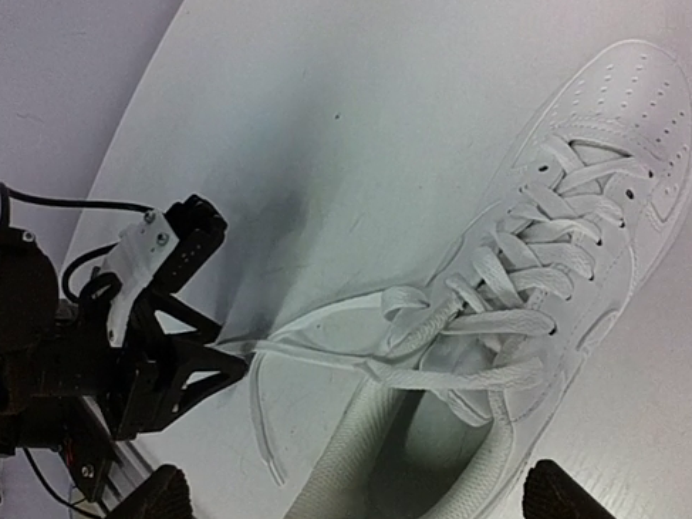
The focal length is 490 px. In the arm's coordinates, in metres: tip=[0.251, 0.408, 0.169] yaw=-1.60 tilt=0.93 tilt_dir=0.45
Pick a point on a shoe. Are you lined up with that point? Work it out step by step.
Shoe: at (479, 356)
Going straight down, the gripper lands at: (481, 451)
Offset right in the picture ≈ 0.005 m
Offset up in the picture ≈ 0.033 m
Picture right, in the arm's axes = (cos(yaw), sin(yaw)) = (cos(-1.60), sin(-1.60)) = (-0.029, -1.000)
Picture up, in the arm's axes = (-sin(yaw), cos(yaw)) = (1.000, -0.029)
Move = offset right * picture right + offset up * picture up = 0.005 * (-0.029, -1.000) + 0.033 * (1.000, -0.029) = (0.033, -0.006) m
Goal = tip + move = (0.251, 0.408) + (0.033, -0.006) = (0.284, 0.402) m
Distance to move = sqrt(0.033^2 + (-0.006)^2) = 0.034 m
Lined up (within 0.02 m)? 0.034 >= 0.02, so no
